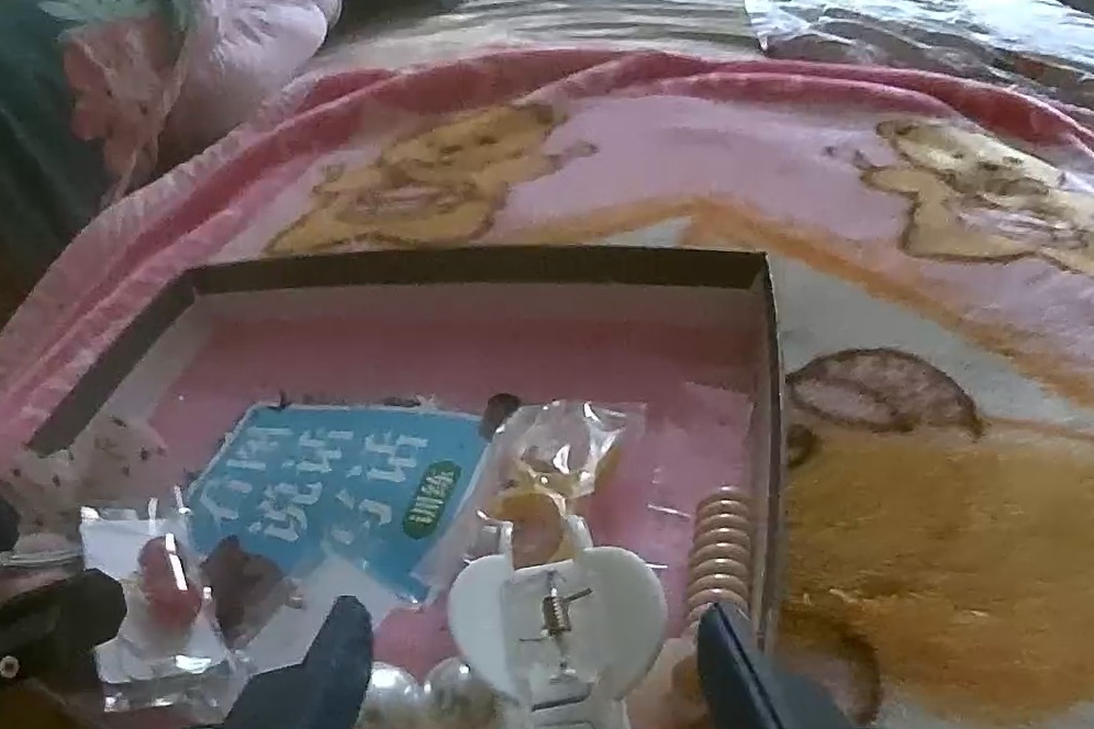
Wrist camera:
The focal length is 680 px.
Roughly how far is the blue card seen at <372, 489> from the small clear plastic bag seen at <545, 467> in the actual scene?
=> around 6.8 centimeters
